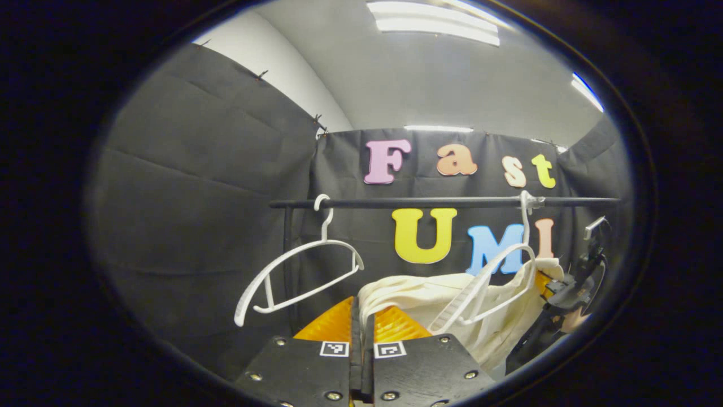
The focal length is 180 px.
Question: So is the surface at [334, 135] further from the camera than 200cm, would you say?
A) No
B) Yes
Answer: A

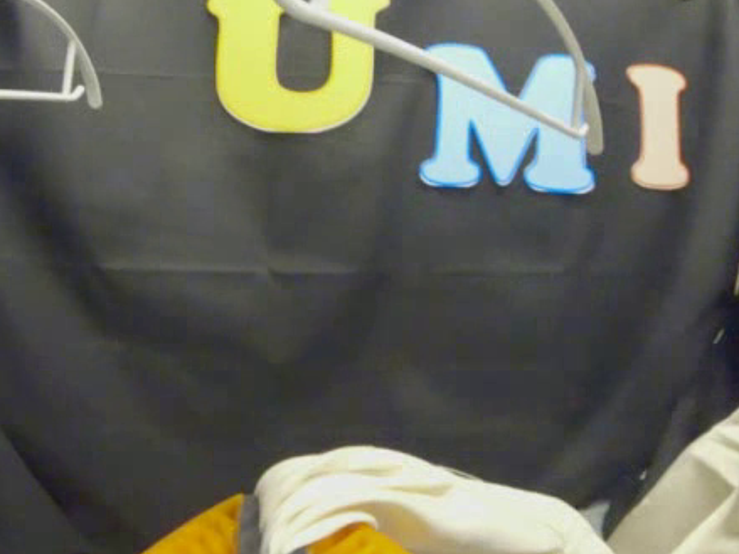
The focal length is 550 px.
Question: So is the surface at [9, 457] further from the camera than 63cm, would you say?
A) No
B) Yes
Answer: B

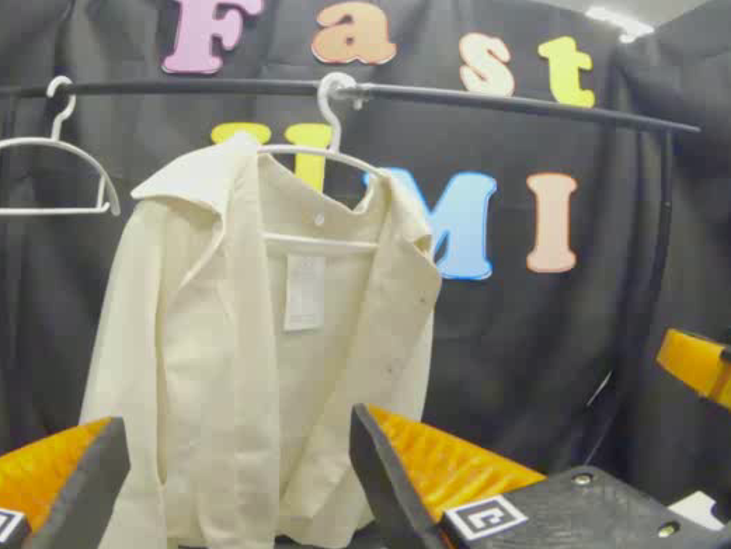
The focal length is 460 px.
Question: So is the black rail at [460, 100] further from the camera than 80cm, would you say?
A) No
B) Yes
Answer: A

